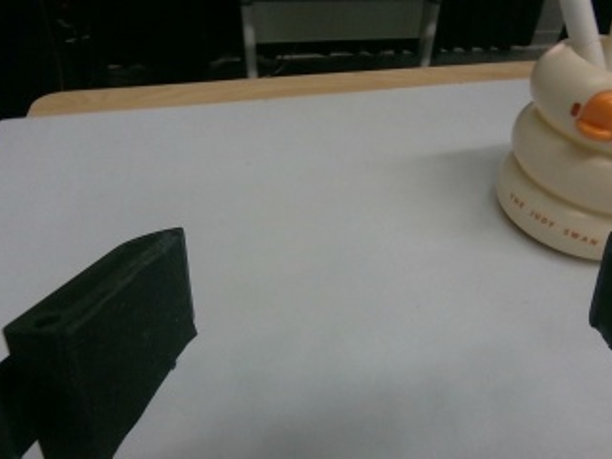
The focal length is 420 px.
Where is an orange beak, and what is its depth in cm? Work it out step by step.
Location: (603, 115)
Endpoints: (594, 138), (606, 90)
Apparent size = √((606 - 594)² + (138 - 90)²) = 49 px
Physical size ≈ 2.1 cm
Distance = focal length · physical size / apparent size = 420 · 2.1 / 49 = 18.0 cm
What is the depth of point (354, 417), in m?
0.161
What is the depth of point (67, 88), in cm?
119.8
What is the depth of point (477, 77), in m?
0.497
